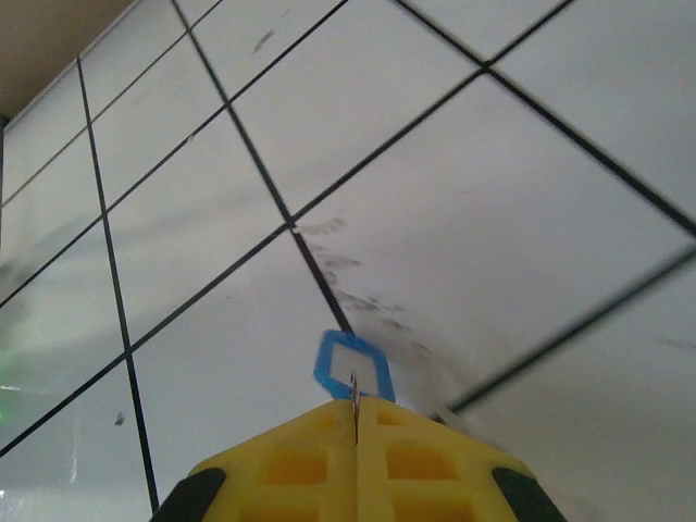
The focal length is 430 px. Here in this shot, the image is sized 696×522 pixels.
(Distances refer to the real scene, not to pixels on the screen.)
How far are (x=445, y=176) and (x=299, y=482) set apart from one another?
12.0cm

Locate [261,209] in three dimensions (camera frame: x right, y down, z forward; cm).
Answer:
(-3.9, -2.6, 19.7)

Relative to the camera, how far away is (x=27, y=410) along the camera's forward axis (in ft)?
0.724

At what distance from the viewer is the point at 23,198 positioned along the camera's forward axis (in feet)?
1.040

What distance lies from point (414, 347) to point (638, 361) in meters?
0.061

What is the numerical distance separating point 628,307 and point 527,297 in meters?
0.026

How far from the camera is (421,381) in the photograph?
135mm

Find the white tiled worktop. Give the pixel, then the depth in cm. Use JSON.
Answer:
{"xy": [511, 207], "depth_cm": 14.3}

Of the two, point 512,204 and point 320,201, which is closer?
point 512,204

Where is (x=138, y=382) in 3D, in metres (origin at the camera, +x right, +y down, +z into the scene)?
(-0.094, 0.052, 0.192)

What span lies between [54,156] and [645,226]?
1.220 ft

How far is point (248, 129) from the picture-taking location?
0.223 metres

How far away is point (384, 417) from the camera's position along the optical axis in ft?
0.268

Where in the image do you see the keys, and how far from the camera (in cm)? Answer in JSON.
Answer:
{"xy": [323, 368], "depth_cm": 12.7}

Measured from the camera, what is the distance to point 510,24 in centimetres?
17.1

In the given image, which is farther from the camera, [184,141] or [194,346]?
[184,141]

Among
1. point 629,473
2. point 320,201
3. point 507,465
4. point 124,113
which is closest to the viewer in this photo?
point 507,465

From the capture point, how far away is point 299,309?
0.546 feet

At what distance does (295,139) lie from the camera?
0.668 ft
